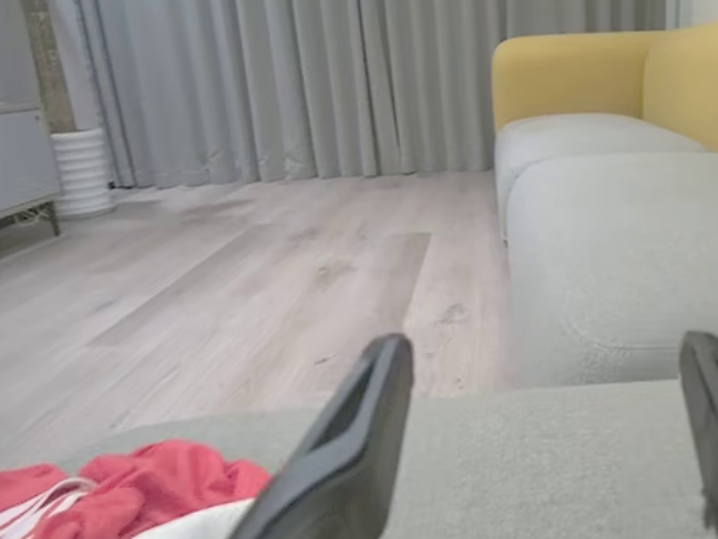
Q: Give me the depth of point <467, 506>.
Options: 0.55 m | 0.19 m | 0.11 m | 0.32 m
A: 0.32 m
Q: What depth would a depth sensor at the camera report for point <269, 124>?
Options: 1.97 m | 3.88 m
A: 3.88 m
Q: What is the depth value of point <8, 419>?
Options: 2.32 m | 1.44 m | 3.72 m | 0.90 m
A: 1.44 m
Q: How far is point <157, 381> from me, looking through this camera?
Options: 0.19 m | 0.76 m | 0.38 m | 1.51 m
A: 1.51 m
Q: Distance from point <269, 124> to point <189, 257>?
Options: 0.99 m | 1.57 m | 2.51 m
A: 1.57 m
